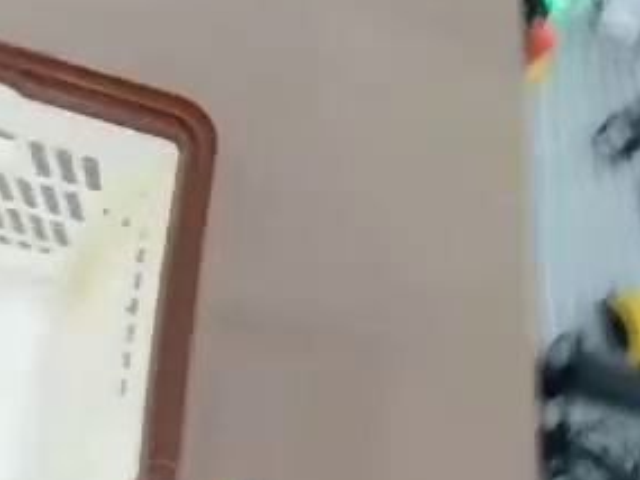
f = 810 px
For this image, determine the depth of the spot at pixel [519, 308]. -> 62.7 cm.
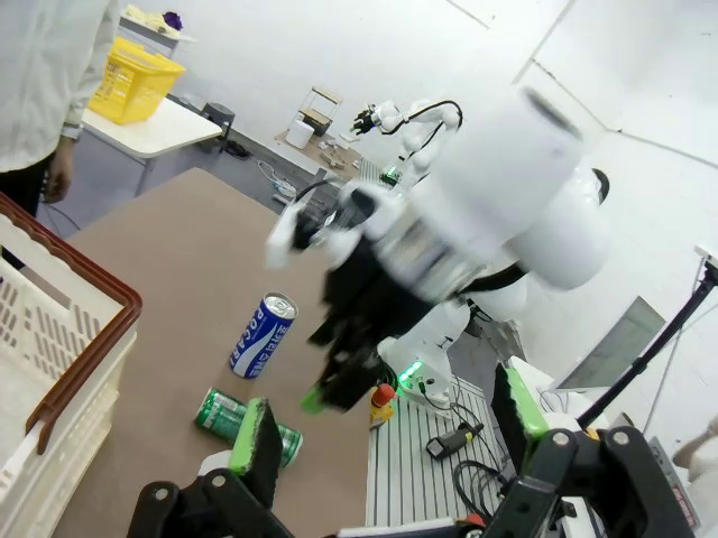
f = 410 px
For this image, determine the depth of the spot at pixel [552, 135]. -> 24.1 cm.
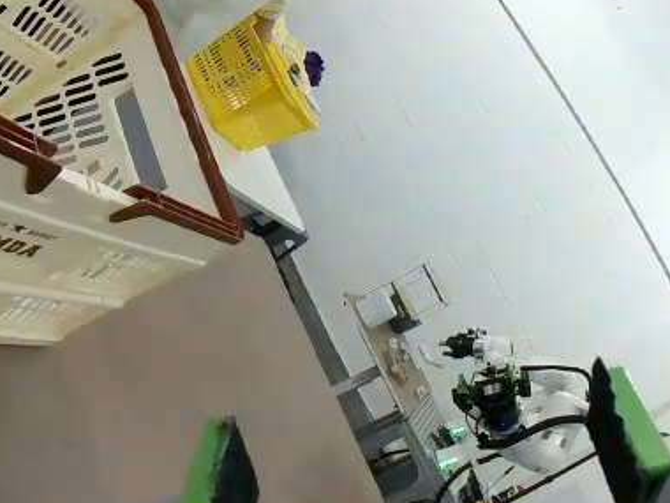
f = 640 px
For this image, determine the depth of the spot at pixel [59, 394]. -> 49.8 cm.
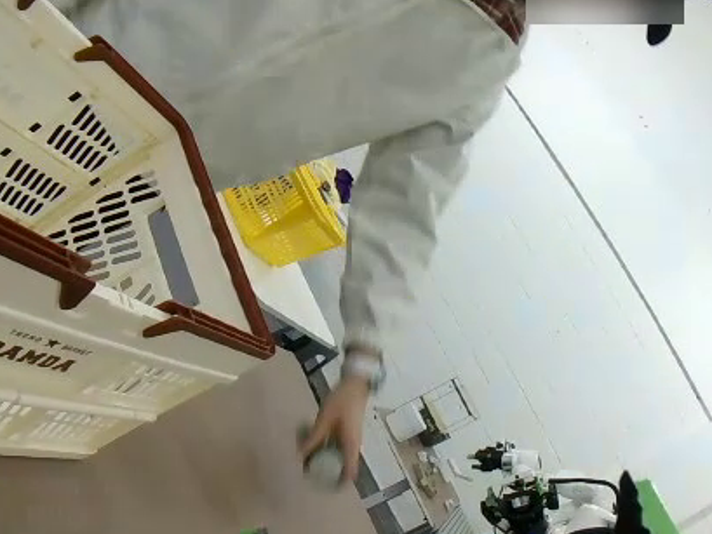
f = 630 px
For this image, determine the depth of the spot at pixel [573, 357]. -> 365.2 cm.
